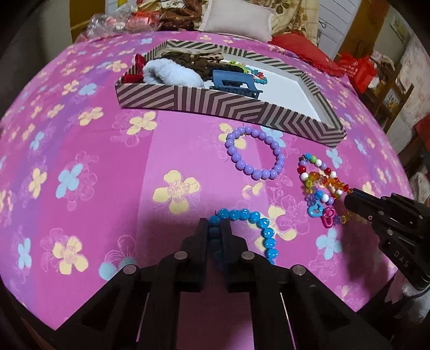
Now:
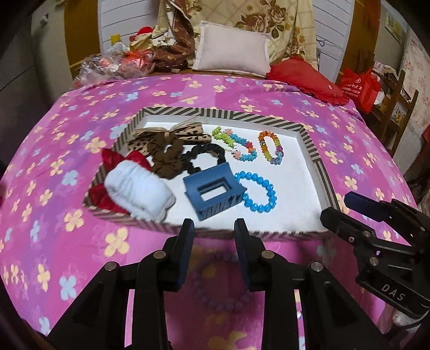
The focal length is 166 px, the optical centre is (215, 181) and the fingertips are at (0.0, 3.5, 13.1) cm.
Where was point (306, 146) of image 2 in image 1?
[307, 85]
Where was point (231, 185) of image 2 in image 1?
[250, 87]
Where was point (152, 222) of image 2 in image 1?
[193, 89]
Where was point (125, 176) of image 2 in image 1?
[165, 64]
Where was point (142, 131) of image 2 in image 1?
[169, 51]
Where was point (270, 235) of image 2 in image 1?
[291, 116]
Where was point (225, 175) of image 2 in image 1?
[245, 80]
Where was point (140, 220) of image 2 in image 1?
[181, 87]
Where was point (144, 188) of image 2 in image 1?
[182, 72]
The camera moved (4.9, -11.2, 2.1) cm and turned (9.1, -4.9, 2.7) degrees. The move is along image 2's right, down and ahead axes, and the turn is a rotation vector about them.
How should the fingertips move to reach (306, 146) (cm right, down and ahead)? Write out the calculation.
In image 1: (307, 85)
Lens distortion: too large to triangulate
Depth by eye ≈ 27.4 cm
Right of the camera ≈ 17.3 cm
Down from the camera ≈ -6.6 cm
Offset = (right, down, depth) - fingertips = (17.3, -6.6, 27.4) - (0.0, 3.5, 13.1) = (17.3, -10.1, 14.3) cm
Would closing now pinch that exact spot? no
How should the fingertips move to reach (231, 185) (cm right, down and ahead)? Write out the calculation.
In image 1: (250, 87)
Lens distortion: too large to triangulate
Depth by eye ≈ 20.1 cm
Right of the camera = (x - centre x) × depth / focal length = (231 - 215) × 20.1 / 166 = 1.9 cm
Down from the camera = (y - centre y) × depth / focal length = (185 - 181) × 20.1 / 166 = 0.5 cm
Offset = (right, down, depth) - fingertips = (1.9, 0.5, 20.1) - (0.0, 3.5, 13.1) = (1.9, -3.0, 7.0) cm
Would closing now pinch that exact spot? no
